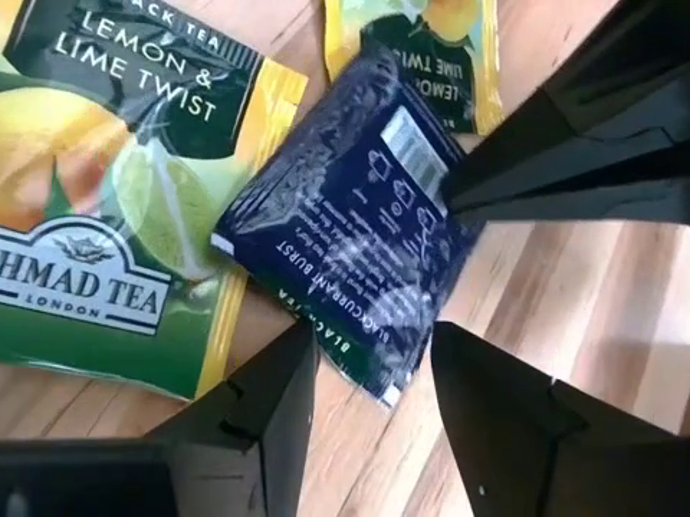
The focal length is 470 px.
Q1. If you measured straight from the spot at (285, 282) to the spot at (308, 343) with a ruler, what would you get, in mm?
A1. 13 millimeters

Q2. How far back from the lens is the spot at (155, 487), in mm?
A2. 35 millimeters

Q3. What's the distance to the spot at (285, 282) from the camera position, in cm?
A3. 9.1 centimeters

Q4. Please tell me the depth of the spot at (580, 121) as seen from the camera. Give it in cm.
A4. 11.0 centimeters

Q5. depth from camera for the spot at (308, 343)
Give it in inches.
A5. 3.6 inches

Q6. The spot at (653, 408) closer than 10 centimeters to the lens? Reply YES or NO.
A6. NO

